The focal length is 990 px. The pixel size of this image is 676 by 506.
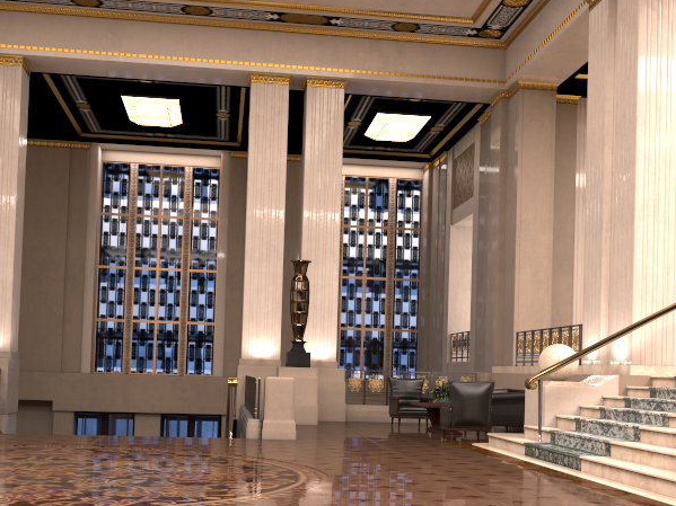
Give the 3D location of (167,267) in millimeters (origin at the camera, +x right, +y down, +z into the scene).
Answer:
(-4321, 388, 25398)

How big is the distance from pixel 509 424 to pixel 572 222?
574 cm

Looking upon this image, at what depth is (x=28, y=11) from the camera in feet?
59.6

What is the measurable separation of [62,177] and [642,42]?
16.0 metres

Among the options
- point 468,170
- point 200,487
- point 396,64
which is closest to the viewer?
point 200,487

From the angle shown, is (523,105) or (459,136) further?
(459,136)

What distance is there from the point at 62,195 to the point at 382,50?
32.2ft

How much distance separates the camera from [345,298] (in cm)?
2583

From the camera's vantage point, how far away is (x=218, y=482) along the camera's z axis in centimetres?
775

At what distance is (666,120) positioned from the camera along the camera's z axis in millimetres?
12653

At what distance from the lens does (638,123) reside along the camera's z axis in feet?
41.3

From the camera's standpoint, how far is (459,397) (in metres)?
13.5

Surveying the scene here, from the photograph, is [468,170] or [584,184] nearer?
[584,184]

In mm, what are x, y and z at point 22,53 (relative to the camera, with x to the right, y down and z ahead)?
(-5578, -3503, 18071)

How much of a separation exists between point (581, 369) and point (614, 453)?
14.7 ft

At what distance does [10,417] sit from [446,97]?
1016 centimetres

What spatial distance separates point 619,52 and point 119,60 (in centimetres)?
912

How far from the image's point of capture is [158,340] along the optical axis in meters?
25.2

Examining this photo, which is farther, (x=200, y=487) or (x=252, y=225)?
(x=252, y=225)

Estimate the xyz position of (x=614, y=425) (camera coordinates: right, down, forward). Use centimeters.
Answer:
(288, 180, 1018)

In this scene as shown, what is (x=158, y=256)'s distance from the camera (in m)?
25.4

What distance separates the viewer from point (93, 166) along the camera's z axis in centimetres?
2490

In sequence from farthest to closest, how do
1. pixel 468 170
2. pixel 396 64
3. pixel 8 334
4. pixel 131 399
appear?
pixel 131 399
pixel 468 170
pixel 396 64
pixel 8 334
